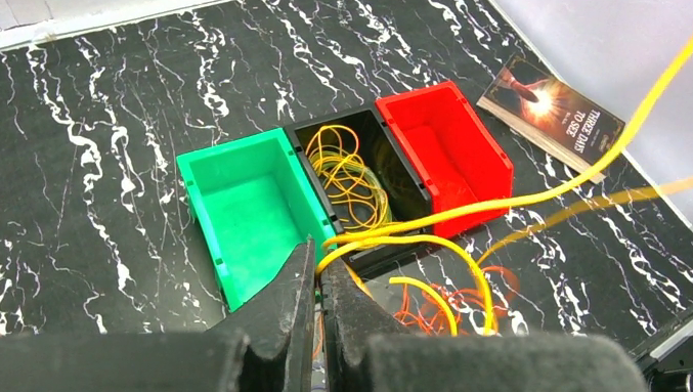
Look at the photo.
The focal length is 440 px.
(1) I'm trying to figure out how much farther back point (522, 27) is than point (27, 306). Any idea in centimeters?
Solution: 40.8 cm
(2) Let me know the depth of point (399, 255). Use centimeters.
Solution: 50.9 cm
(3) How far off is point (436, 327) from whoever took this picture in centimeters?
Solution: 51.0 cm
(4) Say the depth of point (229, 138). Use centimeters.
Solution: 56.6 cm
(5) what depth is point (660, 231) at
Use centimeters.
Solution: 64.6 cm
